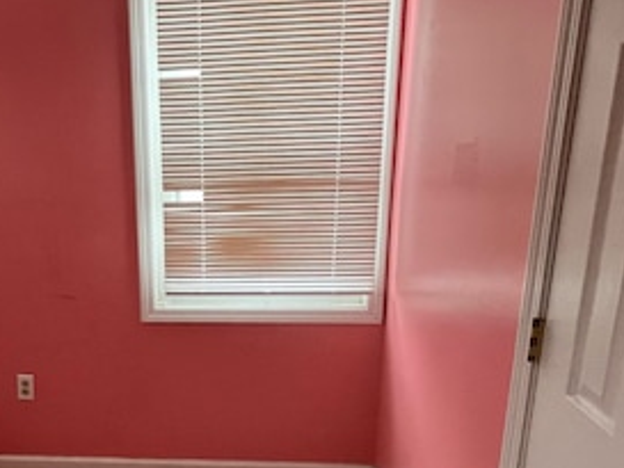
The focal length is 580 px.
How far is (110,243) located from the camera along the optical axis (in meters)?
2.28

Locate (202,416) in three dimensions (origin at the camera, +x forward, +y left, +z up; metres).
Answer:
(2.49, 0.50, -0.82)

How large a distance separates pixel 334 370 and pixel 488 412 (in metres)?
1.05

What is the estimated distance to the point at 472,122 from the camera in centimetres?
173

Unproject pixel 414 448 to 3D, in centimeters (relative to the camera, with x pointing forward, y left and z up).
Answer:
(213, -33, -77)

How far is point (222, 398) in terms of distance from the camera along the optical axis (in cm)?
249

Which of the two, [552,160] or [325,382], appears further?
[325,382]

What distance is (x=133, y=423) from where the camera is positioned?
8.01 ft

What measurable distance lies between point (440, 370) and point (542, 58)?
948 millimetres

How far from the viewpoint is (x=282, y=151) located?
237 cm

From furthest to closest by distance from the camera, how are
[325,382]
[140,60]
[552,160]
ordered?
1. [325,382]
2. [140,60]
3. [552,160]

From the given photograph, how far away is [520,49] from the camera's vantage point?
1.48 meters

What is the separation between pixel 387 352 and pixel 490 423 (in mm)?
968

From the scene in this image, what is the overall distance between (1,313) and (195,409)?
3.16 ft

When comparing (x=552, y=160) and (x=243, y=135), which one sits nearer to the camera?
(x=552, y=160)

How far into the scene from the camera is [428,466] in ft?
6.49

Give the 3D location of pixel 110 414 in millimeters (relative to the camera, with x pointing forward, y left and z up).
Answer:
(2416, 914, -821)

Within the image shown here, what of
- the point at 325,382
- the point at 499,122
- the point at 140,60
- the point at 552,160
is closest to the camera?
the point at 552,160

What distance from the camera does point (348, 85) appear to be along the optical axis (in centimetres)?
236

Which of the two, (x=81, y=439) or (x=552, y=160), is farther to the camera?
(x=81, y=439)

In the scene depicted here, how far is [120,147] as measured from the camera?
2.22 meters

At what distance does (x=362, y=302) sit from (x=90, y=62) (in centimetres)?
147

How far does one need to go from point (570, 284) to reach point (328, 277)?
53.4 inches
